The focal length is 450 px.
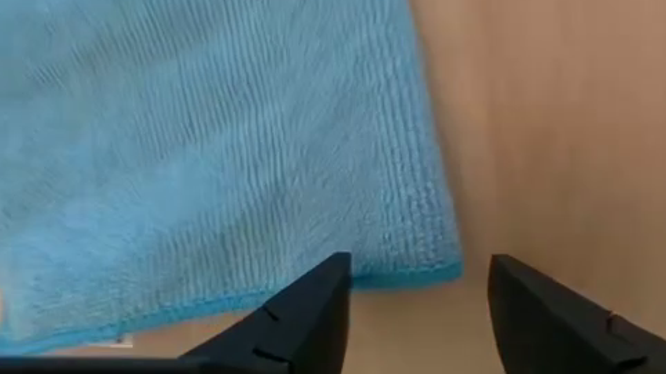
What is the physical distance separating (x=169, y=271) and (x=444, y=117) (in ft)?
0.30

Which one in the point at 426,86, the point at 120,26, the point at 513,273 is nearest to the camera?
the point at 513,273

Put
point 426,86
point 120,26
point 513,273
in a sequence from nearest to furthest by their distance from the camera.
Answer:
point 513,273, point 426,86, point 120,26

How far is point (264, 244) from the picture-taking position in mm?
128

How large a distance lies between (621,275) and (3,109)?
19.1 centimetres

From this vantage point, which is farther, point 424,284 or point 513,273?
point 424,284

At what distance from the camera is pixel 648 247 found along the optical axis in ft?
0.32

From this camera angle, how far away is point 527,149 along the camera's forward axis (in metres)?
0.11

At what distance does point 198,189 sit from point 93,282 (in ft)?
0.16

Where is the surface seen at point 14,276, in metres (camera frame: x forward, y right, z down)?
(0.159, -0.105, 0.030)

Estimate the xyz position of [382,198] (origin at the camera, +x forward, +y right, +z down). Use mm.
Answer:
(116, 13, 3)

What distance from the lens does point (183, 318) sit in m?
0.14

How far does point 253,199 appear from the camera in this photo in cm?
12.8

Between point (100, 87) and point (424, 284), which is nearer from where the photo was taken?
point (424, 284)

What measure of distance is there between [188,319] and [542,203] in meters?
0.11

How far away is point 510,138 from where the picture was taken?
10.7cm

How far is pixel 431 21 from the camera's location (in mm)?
112

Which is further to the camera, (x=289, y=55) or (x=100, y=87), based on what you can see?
(x=100, y=87)

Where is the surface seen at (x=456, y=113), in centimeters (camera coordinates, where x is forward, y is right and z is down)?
(11.1, 3.1, -1.8)

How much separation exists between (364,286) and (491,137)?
0.05 meters

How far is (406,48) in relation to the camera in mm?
113

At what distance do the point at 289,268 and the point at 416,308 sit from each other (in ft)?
0.12

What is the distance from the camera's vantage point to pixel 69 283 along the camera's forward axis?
151mm
